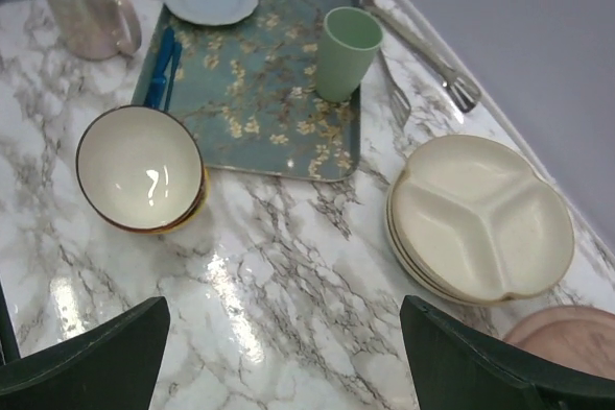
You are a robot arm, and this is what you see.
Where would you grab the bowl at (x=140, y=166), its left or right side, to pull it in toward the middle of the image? Right
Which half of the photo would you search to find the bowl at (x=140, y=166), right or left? Left
